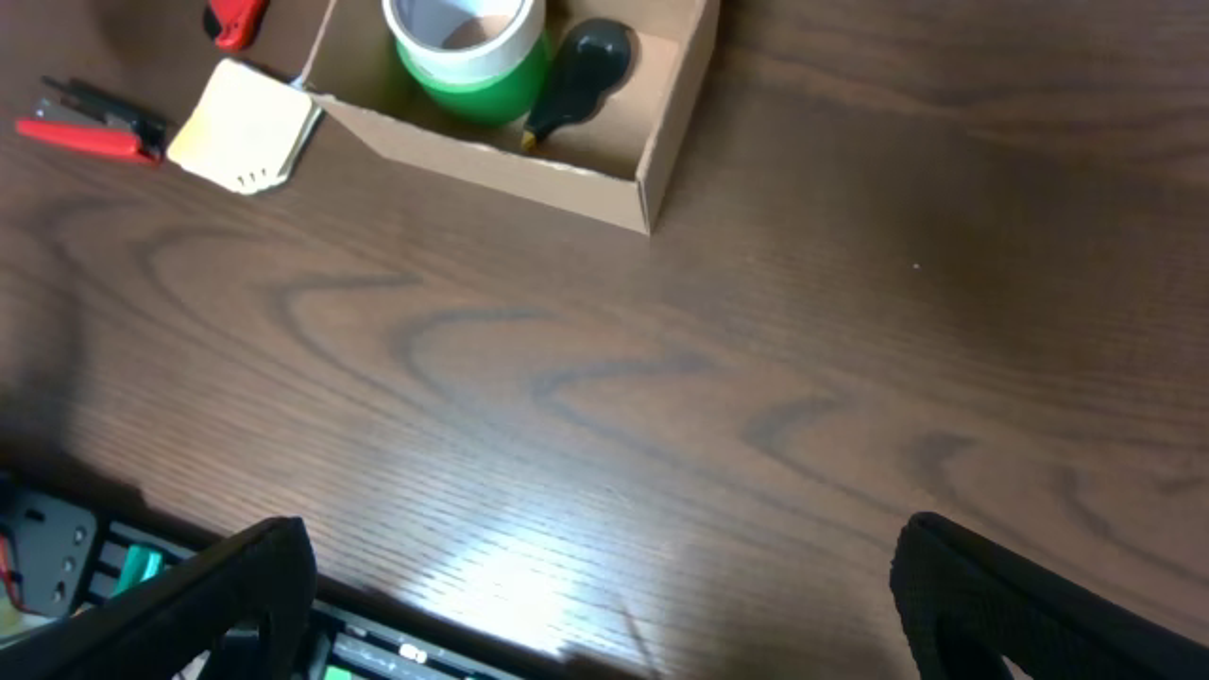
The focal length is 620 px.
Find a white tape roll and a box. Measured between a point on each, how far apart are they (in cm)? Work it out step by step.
White tape roll: pixel (467, 67), depth: about 31.2 cm
Box: pixel (350, 76), depth: about 34.7 cm
Gap in the image plane: about 7.5 cm
Depth gap = 34.7 - 31.2 = 3.5 cm
Total distance = sqrt(gap in the image plane^2 + depth gap^2) = sqrt(7.5^2 + 3.5^2) = 8.3 cm
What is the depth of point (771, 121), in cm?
38.5
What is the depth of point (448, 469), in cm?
38.8
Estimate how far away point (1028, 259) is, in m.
0.357
